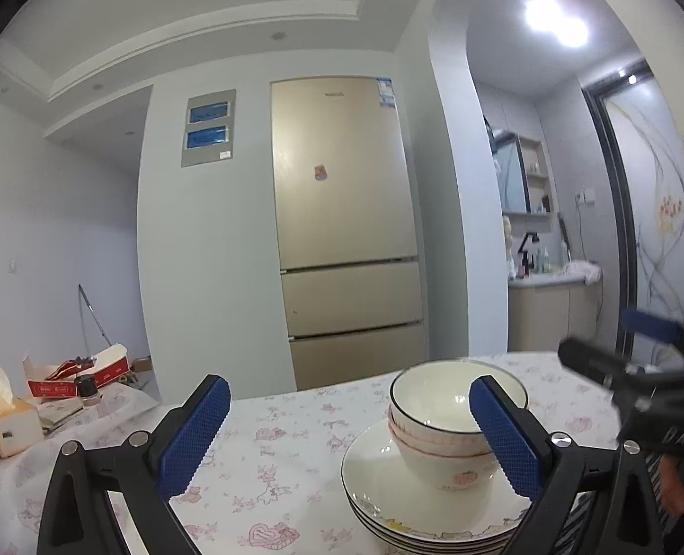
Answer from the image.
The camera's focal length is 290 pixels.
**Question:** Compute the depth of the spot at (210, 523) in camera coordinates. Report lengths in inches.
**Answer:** Estimated at 6.9 inches.

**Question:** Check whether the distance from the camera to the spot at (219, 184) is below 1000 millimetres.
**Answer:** no

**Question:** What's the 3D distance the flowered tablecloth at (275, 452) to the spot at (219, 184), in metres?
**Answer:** Just about 1.491 metres.

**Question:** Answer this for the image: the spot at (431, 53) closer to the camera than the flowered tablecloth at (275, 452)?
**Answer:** no

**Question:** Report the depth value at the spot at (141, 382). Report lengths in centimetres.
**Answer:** Around 231.7 centimetres.

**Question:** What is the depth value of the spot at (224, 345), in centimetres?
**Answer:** Looks like 148.4 centimetres.

